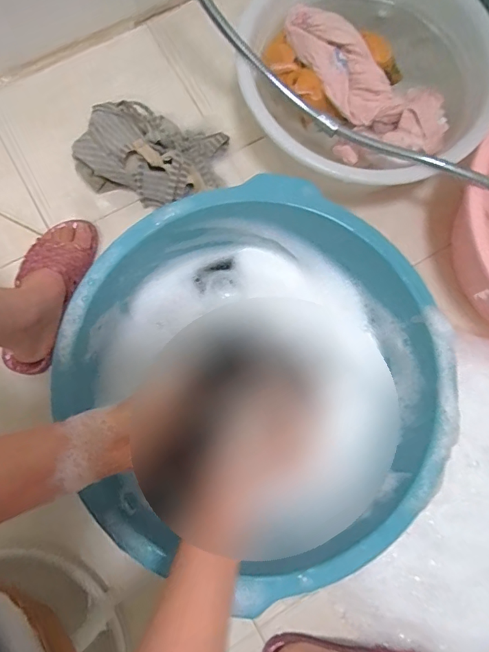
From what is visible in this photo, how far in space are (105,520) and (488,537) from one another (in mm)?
472

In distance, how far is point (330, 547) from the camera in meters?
0.42

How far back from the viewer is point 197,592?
29.1cm

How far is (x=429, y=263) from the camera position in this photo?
66.7 cm

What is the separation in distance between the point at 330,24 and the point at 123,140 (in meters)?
0.32

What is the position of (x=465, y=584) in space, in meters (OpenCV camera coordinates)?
(0.273, 0.319, 0.561)

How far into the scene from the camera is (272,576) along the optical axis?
15.68 inches

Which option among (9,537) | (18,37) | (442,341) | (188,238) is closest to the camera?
(442,341)

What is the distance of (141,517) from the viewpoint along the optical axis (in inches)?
16.90

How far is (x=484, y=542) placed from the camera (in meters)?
0.57

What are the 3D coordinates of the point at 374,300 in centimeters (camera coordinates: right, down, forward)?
(15.5, -3.1, 52.6)

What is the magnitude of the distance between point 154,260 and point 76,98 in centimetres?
36.5

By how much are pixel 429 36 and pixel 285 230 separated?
0.38 metres

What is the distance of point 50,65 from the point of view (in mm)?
691

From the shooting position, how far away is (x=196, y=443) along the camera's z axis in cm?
35.1

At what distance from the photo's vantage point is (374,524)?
42.1 cm

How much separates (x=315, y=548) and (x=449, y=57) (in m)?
0.66

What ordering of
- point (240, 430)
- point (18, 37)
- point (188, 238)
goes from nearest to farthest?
1. point (240, 430)
2. point (188, 238)
3. point (18, 37)

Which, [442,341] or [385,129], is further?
[385,129]

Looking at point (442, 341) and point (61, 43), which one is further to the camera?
point (61, 43)

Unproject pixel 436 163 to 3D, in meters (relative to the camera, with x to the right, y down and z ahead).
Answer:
(0.225, -0.192, 0.511)

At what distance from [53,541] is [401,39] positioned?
0.84 m

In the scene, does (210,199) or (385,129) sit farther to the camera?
(385,129)
